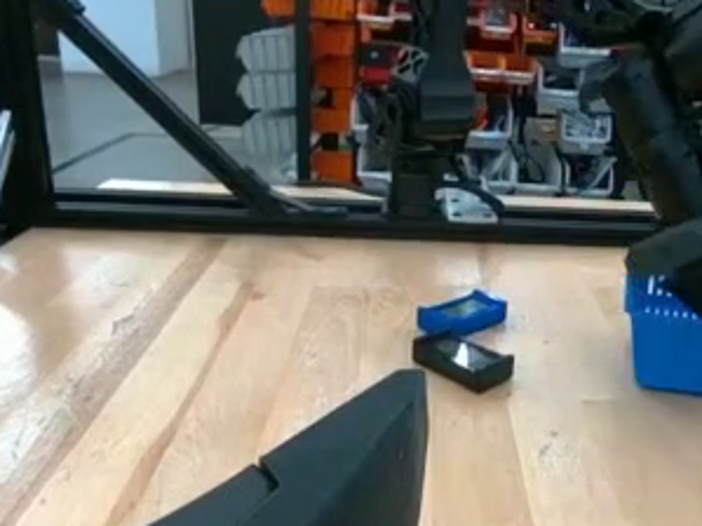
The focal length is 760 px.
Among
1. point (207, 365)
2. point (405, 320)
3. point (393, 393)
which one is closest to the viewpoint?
point (393, 393)

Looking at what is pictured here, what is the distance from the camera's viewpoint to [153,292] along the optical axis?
0.63 meters

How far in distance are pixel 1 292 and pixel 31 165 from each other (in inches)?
7.01

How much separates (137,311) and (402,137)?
0.944 ft

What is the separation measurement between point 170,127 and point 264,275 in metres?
0.18

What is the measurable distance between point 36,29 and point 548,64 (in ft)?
5.79

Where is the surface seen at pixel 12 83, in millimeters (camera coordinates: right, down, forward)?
(-294, -160, 748)

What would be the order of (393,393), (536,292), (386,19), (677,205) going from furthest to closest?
(386,19) → (536,292) → (677,205) → (393,393)

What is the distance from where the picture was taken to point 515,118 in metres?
2.33

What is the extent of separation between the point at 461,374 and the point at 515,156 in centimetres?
199.7

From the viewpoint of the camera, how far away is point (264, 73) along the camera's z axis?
3.13m

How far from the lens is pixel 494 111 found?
2.35m

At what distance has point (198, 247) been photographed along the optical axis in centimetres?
73.1

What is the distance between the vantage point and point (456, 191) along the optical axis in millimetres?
789

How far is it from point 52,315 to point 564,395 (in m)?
0.37

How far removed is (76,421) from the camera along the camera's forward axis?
453 millimetres

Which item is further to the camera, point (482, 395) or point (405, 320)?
point (405, 320)

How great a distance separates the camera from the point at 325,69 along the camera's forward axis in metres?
2.95

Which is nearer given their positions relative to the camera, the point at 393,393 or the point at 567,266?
the point at 393,393

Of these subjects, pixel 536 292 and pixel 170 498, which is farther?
pixel 536 292

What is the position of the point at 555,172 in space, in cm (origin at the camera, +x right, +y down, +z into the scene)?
(65.2, -29.1, 237.7)

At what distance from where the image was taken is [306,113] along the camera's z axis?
119.25 inches

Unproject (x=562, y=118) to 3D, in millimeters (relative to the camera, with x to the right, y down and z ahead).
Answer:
(651, -448, 2290)
